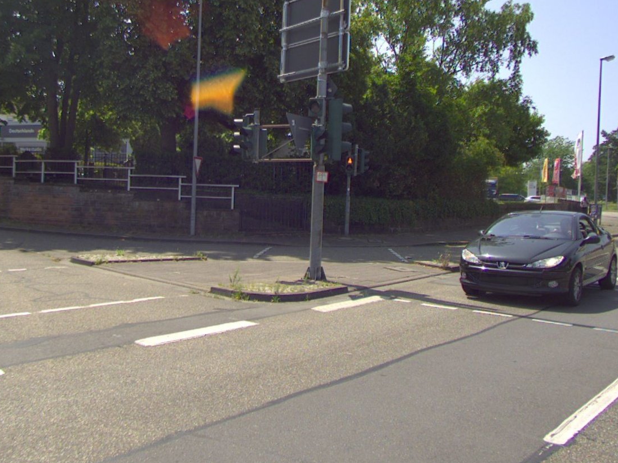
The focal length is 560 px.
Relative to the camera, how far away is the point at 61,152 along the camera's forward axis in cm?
2533

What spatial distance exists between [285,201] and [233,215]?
2961 mm

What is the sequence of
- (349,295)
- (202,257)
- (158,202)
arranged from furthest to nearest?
(158,202) → (202,257) → (349,295)

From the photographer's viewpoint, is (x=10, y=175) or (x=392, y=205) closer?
(x=392, y=205)

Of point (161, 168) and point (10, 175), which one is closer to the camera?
point (161, 168)

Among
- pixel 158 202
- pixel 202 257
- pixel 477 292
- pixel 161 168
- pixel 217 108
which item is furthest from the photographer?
pixel 161 168

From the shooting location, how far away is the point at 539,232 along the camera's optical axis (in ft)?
31.6

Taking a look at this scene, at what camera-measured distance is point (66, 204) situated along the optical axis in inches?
804

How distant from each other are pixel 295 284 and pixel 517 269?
3371 mm

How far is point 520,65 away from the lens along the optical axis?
27.9m

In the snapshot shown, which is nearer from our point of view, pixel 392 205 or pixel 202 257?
pixel 202 257

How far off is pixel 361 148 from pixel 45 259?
1376 cm

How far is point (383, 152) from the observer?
22.9 m

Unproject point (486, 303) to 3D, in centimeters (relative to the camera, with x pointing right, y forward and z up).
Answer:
(258, 897, -101)

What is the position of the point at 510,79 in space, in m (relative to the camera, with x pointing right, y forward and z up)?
(9.59, 28.84, 7.13)

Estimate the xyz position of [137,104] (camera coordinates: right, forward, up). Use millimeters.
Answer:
(-6578, 20715, 4727)

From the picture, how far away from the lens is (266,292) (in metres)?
8.83

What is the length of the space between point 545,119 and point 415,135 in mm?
17751

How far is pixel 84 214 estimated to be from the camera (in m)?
20.4

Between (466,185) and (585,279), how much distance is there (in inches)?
795

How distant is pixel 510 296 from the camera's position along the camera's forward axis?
9.65 m

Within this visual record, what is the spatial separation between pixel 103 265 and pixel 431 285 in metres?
6.71

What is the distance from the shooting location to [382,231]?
2330 centimetres
